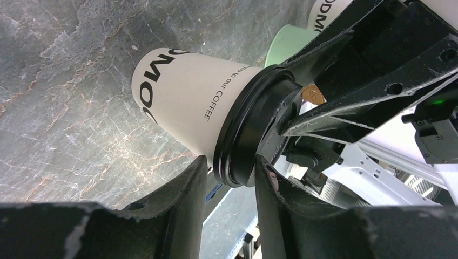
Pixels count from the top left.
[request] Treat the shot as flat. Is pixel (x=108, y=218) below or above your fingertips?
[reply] Below.
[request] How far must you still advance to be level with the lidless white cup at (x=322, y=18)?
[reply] 34.4 cm.
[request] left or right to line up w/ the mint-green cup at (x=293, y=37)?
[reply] Right.
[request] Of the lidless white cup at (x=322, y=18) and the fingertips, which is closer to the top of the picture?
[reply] The lidless white cup at (x=322, y=18).
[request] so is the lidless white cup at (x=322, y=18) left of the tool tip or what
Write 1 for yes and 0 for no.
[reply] 0
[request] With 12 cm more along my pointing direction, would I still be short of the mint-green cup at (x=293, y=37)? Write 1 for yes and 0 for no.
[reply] 1
